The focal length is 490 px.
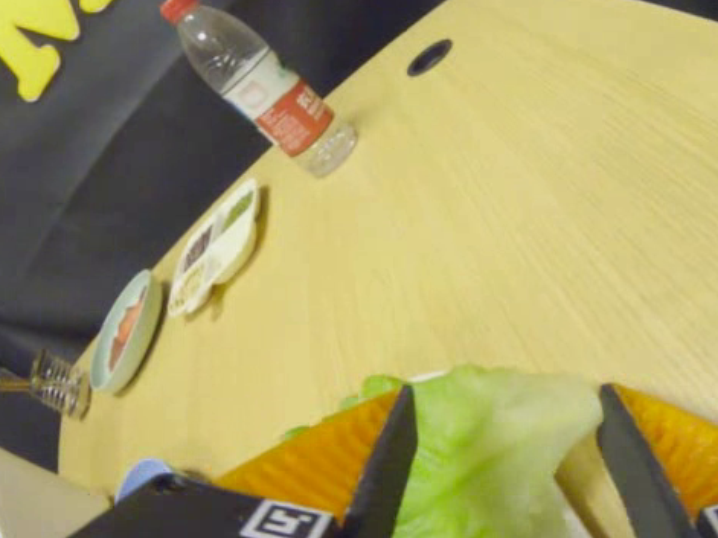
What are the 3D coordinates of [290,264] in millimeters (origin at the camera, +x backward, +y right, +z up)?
(-402, -57, 3)

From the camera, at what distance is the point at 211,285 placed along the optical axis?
1.595ft

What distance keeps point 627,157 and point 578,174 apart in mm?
28

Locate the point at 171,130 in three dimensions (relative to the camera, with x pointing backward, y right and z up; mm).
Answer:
(-763, -334, 240)

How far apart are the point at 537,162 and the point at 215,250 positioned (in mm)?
372

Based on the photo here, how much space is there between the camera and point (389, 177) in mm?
364

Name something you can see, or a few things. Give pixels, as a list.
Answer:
- water bottle (258, 83)
- glass (55, 383)
- pale green lettuce leaf (482, 486)

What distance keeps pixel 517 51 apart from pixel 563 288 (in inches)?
10.05

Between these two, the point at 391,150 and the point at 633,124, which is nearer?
the point at 633,124

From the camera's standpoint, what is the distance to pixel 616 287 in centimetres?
18.1

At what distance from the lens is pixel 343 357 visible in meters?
0.29

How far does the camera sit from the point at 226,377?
1.269ft

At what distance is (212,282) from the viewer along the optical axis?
1.588 ft

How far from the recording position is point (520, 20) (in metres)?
0.37

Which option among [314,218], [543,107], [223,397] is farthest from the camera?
[314,218]

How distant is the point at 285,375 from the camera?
1.066ft

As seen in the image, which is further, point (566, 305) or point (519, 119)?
point (519, 119)

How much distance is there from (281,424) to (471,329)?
153 millimetres
